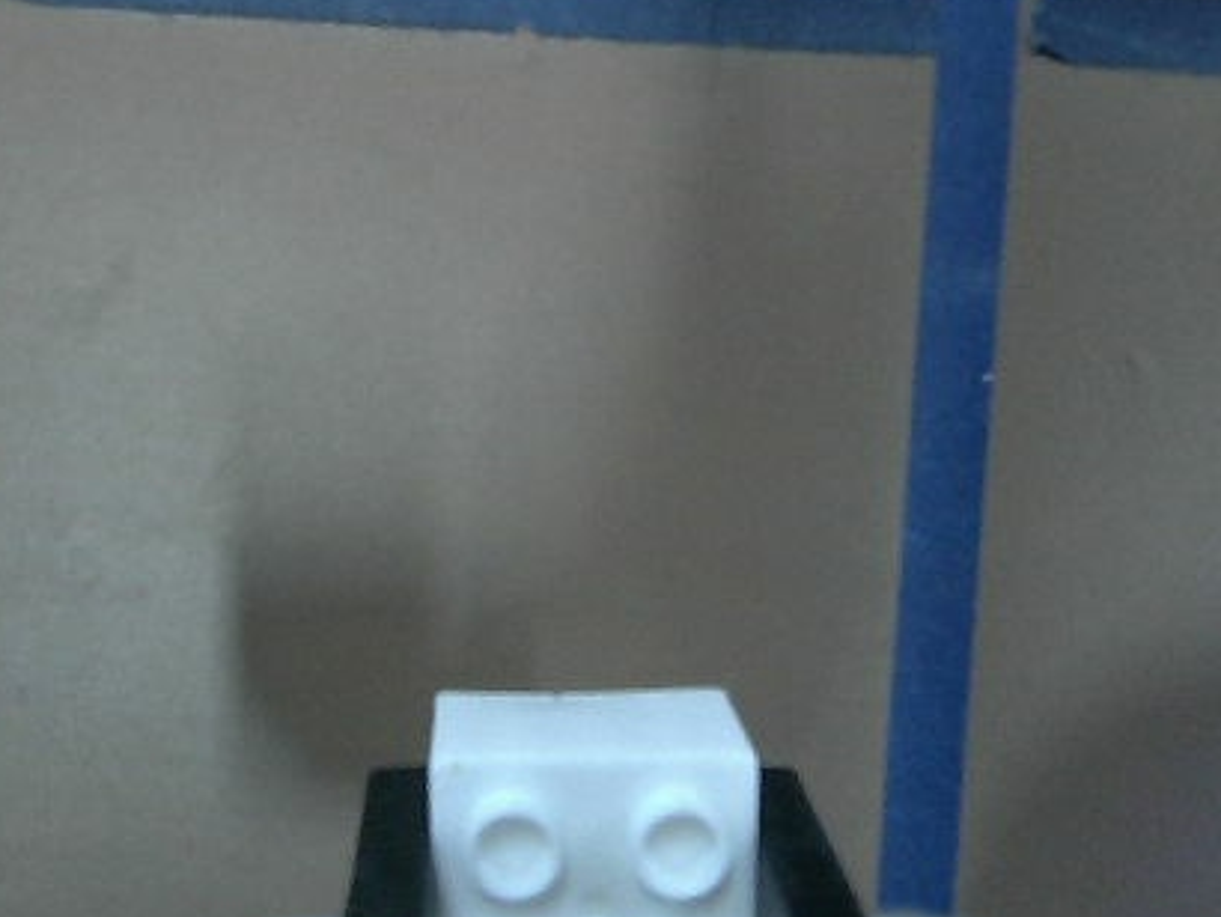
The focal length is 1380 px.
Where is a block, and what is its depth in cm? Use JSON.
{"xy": [591, 814], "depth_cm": 13.7}
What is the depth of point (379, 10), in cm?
17.1
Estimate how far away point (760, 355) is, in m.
0.175
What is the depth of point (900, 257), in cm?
17.4
